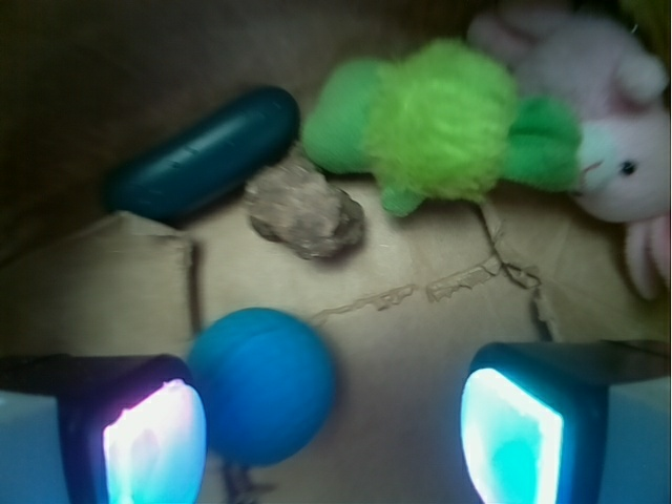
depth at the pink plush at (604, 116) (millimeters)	83
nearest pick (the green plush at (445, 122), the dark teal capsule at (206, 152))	green plush
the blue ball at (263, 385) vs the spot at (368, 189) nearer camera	blue ball at (263, 385)
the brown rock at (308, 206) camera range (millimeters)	96
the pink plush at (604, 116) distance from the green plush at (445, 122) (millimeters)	46
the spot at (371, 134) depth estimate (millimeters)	91
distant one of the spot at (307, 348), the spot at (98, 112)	spot at (98, 112)
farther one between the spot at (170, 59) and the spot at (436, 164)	spot at (170, 59)
